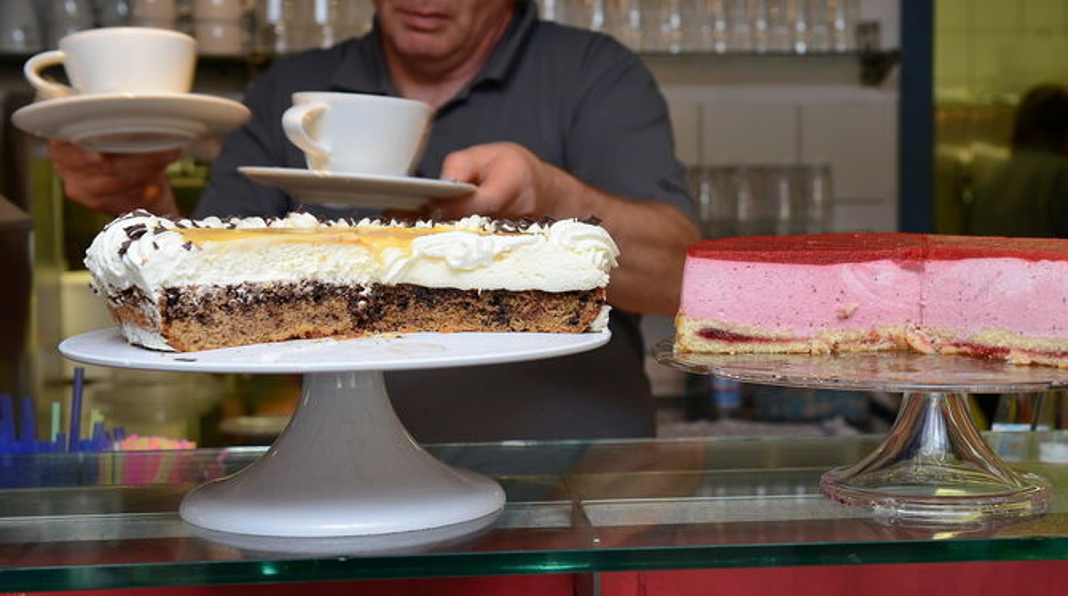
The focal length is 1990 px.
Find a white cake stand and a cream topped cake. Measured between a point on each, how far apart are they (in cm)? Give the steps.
White cake stand: at (341, 435), depth ~ 106.9 cm
Cream topped cake: at (348, 279), depth ~ 113.8 cm
Gap across the image ~ 8.5 cm
Depth gap = 113.8 - 106.9 = 6.9 cm
Total distance = sqrt(gap across the image**2 + depth gap**2) = sqrt(8.5**2 + 6.9**2) = 10.9 cm
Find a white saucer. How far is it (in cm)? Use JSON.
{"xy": [129, 120], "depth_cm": 130.2}
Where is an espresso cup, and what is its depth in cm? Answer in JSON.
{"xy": [117, 62], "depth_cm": 132.0}
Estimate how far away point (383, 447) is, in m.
1.074
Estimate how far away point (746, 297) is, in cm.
128.1
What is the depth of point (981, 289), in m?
1.235
